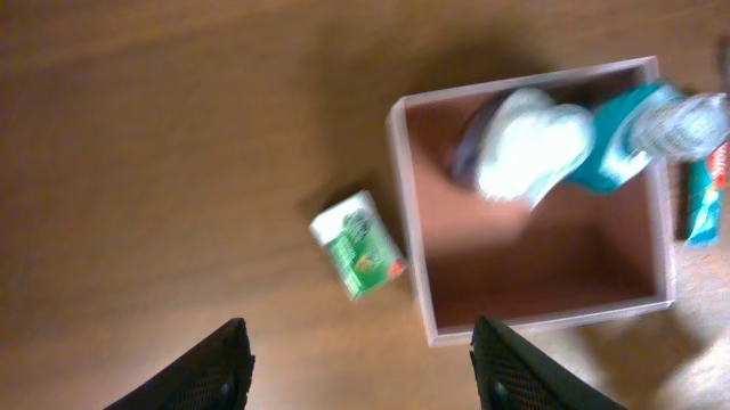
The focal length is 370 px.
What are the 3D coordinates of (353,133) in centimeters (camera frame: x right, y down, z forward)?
(-1.4, -7.2, 36.8)

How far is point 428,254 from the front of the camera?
1.235 ft

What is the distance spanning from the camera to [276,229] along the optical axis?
14.93 inches

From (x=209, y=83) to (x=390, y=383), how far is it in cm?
36.2

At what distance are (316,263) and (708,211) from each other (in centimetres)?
39.0

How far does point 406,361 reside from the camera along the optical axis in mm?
392

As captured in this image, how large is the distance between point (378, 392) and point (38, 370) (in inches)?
14.61

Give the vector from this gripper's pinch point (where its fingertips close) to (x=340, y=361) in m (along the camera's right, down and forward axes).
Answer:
(-0.027, 0.132, 0.298)

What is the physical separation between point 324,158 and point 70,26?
11.15 inches

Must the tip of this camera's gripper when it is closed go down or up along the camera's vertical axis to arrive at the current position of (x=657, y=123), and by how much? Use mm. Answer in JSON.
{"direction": "up", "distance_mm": 79}

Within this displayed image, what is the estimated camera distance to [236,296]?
38.7 centimetres

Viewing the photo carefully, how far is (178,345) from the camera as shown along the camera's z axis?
394 mm

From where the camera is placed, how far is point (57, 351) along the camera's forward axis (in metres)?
0.398

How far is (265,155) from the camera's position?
0.372 m

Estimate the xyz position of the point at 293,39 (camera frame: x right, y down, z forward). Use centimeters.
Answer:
(-7.1, -16.3, 36.0)

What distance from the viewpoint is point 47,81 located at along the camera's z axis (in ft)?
1.208

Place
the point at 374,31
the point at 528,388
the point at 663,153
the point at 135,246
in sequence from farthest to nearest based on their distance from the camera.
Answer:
the point at 135,246
the point at 374,31
the point at 663,153
the point at 528,388

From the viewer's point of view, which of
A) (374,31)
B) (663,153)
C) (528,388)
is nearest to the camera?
(528,388)

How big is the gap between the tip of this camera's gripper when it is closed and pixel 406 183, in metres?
0.206

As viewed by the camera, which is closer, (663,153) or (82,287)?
(663,153)

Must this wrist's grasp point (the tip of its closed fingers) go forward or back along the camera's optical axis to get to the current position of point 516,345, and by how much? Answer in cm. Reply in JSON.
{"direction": "back", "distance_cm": 2.1}

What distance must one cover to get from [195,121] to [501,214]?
0.321 meters

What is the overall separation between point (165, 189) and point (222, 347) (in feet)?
1.151

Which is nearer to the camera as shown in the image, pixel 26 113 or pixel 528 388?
pixel 528 388

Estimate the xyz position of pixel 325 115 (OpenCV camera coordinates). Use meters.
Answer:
(-0.041, -0.090, 0.367)

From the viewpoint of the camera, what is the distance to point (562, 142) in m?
0.222

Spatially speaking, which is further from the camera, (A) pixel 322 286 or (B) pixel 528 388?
(A) pixel 322 286
